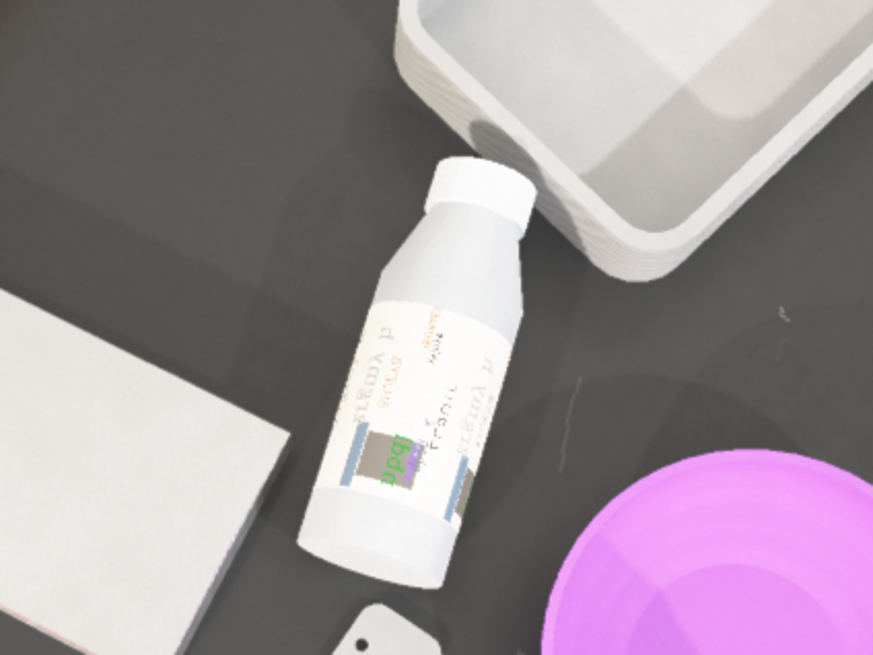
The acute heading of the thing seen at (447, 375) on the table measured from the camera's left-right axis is 74°.
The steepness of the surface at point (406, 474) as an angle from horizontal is 8°.
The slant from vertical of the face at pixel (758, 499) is 47°.
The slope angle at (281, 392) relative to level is 0°.
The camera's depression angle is 73°.
